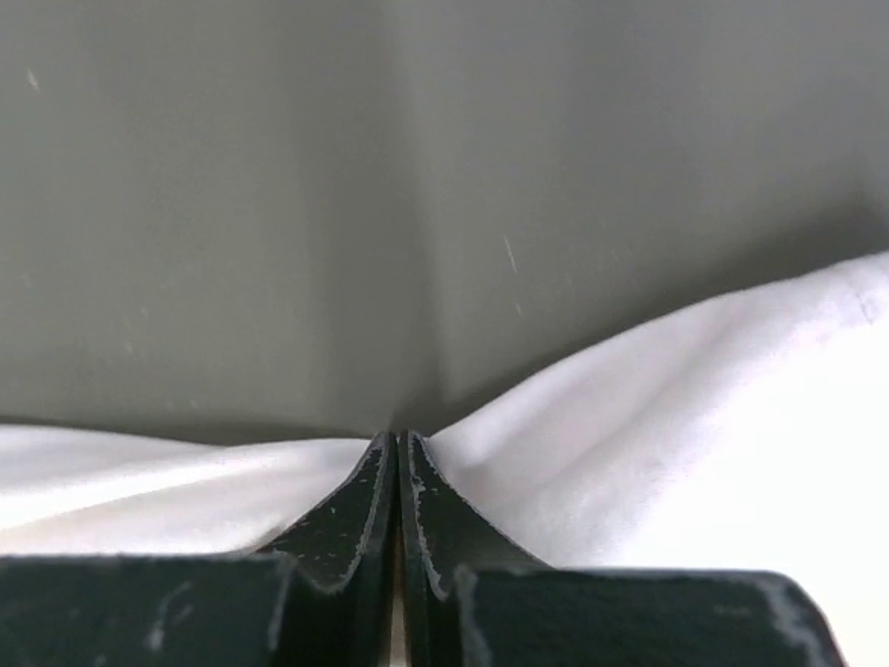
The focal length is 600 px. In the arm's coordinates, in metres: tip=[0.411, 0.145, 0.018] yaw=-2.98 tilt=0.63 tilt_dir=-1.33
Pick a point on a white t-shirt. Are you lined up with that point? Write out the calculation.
White t-shirt: at (688, 434)
Spot straight below the gripper: (399, 441)
Offset right in the picture ≈ 0.069 m
Offset up in the picture ≈ 0.006 m
Picture right, in the arm's axes = (cos(yaw), sin(yaw)) = (cos(-2.98), sin(-2.98)) = (-0.987, -0.161)
Picture up, in the arm's axes = (-sin(yaw), cos(yaw)) = (0.161, -0.987)
Move = offset right × picture right + offset up × picture up = 0.069 × (-0.987, -0.161) + 0.006 × (0.161, -0.987) = (-0.067, -0.017) m
Goal = tip + move = (0.411, 0.145) + (-0.067, -0.017) = (0.344, 0.128) m
Length of the move = √((-0.067)² + (-0.017)²) = 0.069 m
Lined up (within 0.02 m)? 0.069 ≥ 0.02, so no
